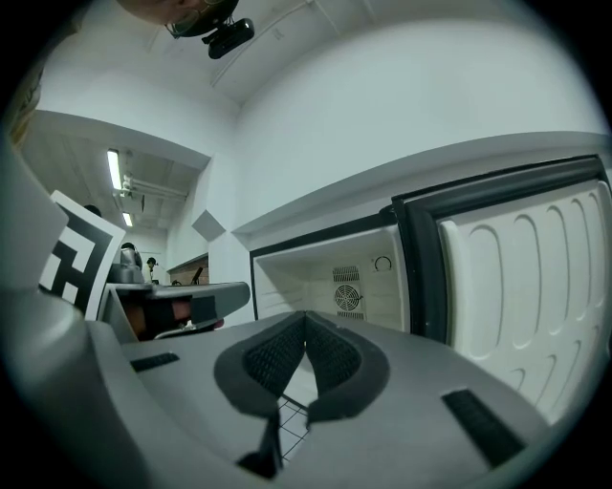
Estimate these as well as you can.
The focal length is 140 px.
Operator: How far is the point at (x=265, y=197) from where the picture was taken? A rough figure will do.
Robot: 0.73 m.
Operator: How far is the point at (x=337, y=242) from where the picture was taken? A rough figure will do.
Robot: 0.24 m.
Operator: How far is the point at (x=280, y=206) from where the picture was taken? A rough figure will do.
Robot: 0.66 m.
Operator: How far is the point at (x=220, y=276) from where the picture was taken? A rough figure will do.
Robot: 0.93 m.
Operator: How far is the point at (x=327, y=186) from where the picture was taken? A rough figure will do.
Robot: 0.53 m.
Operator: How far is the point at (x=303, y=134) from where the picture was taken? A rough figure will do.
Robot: 0.61 m.
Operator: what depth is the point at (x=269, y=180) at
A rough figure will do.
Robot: Roughly 0.72 m.
